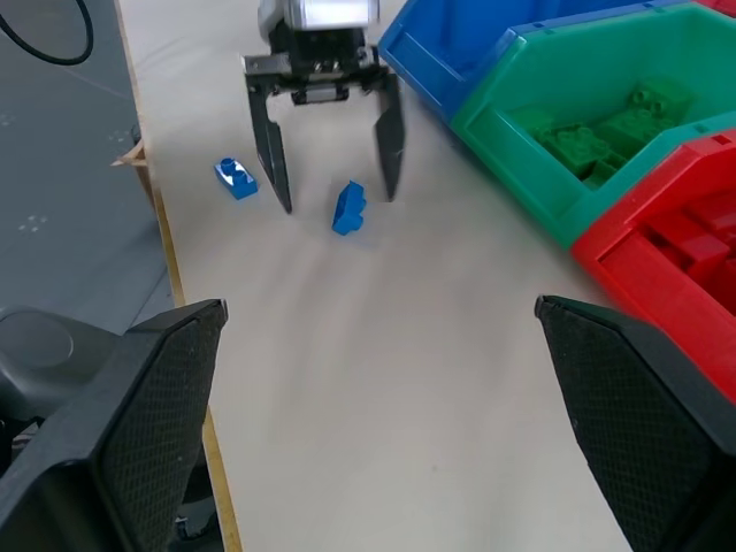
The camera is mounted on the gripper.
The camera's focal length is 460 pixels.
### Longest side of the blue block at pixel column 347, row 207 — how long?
roughly 1.3 in

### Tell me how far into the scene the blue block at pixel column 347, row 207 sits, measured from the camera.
roughly 10.4 in

